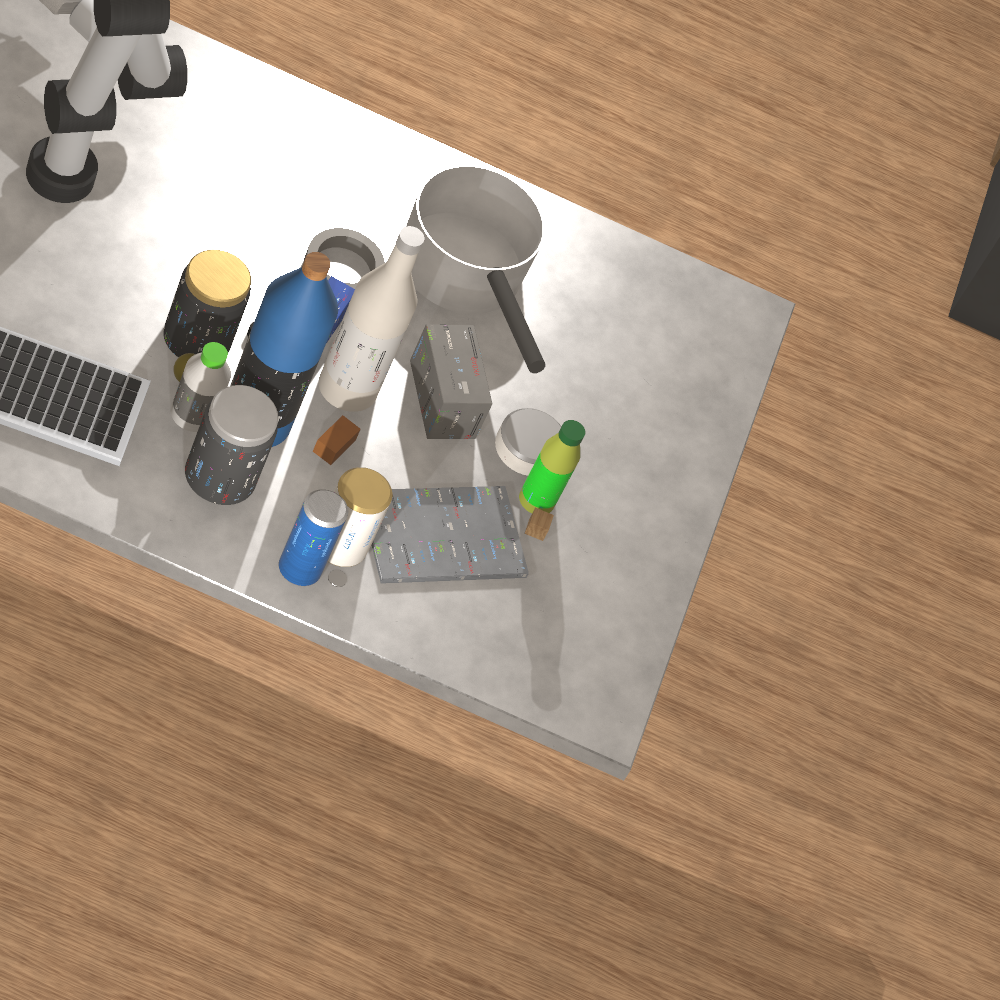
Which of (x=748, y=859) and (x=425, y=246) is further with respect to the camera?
(x=748, y=859)

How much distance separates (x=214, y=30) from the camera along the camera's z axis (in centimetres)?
524.5

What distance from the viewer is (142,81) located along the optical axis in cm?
409.7

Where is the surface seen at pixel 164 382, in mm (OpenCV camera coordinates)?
(-408, -143, 4009)

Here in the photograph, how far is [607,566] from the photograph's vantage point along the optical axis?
404.5 centimetres

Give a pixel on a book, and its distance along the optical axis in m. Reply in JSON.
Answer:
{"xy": [448, 536], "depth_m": 3.989}

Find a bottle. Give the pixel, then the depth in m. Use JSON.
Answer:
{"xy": [289, 338], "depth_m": 3.821}

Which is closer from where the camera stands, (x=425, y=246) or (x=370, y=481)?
(x=370, y=481)

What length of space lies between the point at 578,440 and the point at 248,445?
1.324 ft

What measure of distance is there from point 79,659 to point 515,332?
2.799ft

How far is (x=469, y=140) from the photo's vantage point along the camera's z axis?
526.9 centimetres

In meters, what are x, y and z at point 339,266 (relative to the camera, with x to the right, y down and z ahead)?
(-0.204, -0.297, 4.193)

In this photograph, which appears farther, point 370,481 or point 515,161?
point 515,161

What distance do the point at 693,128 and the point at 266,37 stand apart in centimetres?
72.2

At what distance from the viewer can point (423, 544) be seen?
156.36 inches

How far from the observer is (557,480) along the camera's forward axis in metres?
4.000

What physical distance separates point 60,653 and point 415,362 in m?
0.738

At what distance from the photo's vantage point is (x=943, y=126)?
560.4 cm

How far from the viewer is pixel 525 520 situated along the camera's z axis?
4049 mm
